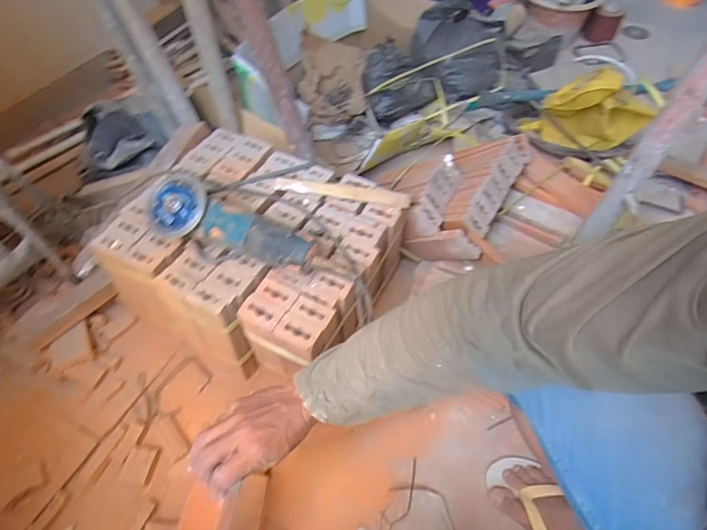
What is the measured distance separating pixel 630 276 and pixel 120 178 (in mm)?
999

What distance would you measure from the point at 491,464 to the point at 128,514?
23.00 inches

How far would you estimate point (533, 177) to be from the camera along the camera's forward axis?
38.80 inches

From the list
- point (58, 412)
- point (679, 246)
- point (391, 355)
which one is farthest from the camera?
point (58, 412)

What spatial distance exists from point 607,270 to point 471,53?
99.1cm

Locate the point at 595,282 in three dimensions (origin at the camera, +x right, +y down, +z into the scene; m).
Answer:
(0.177, 0.013, 0.323)

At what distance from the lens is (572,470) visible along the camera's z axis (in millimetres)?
465

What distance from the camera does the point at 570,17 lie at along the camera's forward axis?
4.576ft

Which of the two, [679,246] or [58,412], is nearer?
[679,246]

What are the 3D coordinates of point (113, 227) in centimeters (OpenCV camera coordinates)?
(-40.0, -6.3, 73.4)

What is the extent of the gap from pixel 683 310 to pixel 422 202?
56.9 cm

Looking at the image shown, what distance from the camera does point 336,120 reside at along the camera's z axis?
3.964ft

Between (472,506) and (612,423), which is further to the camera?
(472,506)

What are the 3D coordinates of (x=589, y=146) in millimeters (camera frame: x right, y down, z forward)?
(588, -295, 1097)

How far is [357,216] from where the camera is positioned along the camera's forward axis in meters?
0.767

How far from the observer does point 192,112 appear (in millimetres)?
981

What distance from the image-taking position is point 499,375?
0.420 m

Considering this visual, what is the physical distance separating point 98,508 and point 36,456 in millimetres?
147

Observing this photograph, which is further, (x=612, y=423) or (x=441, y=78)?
(x=441, y=78)

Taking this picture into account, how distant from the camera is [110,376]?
0.804 meters

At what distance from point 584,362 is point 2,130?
1.630 m

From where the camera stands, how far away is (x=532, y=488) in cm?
68.2

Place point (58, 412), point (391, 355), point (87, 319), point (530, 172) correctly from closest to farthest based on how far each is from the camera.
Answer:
1. point (391, 355)
2. point (58, 412)
3. point (87, 319)
4. point (530, 172)
